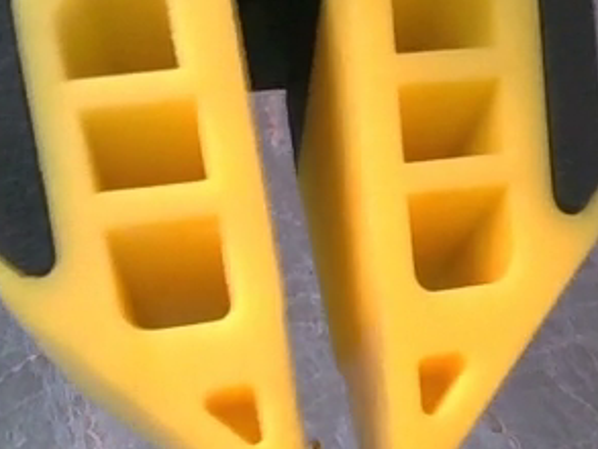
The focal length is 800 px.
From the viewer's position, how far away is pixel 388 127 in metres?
0.080

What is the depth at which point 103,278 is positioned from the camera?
0.076 m

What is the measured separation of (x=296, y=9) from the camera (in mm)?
112

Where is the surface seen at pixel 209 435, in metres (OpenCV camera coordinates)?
(-0.009, 0.020, 0.076)

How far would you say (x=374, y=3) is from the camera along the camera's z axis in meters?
0.081

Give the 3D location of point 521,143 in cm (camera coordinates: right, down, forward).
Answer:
(2.3, -0.8, 8.2)

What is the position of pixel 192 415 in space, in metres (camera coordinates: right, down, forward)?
(-0.010, 0.018, 0.076)

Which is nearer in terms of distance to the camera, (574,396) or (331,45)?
(331,45)

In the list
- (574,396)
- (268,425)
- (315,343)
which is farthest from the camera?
(315,343)

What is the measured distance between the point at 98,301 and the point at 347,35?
0.036m

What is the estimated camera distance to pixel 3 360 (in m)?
0.338

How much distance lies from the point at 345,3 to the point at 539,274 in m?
0.034

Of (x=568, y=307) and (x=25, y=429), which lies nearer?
(x=25, y=429)

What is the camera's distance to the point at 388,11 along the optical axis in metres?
0.081

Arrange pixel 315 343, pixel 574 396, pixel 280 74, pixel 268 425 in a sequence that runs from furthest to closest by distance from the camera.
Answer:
pixel 315 343
pixel 574 396
pixel 280 74
pixel 268 425

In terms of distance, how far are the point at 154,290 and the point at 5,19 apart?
30 millimetres

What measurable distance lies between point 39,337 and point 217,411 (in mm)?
18

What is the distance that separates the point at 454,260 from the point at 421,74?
22 millimetres

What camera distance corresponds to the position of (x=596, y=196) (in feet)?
0.274

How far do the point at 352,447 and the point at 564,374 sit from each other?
3.50 inches

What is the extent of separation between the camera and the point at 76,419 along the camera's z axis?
1.012 ft

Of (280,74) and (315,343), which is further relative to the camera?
(315,343)

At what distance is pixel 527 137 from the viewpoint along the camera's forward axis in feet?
0.270
